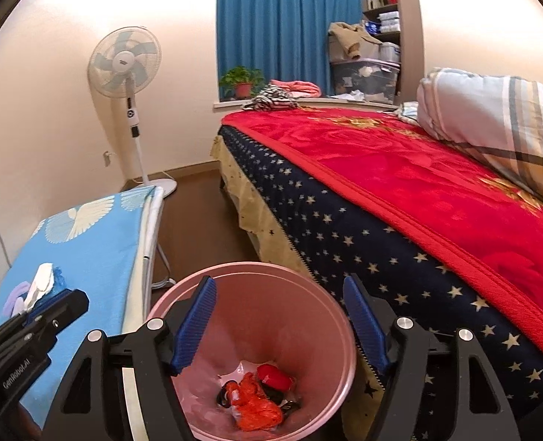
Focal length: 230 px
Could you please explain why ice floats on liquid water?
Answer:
Ice floats because water expands as it freezes, making ice less dense than liquid water.
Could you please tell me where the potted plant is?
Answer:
The potted plant is on the ledge in front of the blue curtain.
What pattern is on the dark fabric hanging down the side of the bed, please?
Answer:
Small light-coloured stars
Depth reading at the red bag near (275, 376)? No need to be exact. Don't use digits.
Answer:
Thirty-seven centimetres
Between the red bag near (275, 376) and the spot at pixel (184, 306), how far is it? No need to be exact. Don't use digits.
Answer:
Forty centimetres
Straight-line distance, the spot at pixel (367, 164) to the crumpled orange plastic bag near (258, 409)? No need to be exact. Don't use digits.
Answer:
Thirty-nine centimetres
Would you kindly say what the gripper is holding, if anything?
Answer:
The gripper does not appear to be holding anything.
